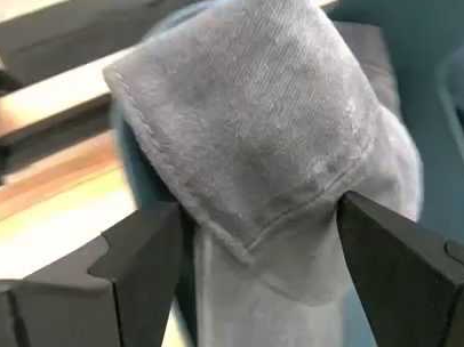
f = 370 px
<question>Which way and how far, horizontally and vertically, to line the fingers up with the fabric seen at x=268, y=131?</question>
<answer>You'd go 0.1 cm to the left and 2.3 cm up.</answer>
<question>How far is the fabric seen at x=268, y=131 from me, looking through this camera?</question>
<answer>Approximately 10.5 cm.</answer>
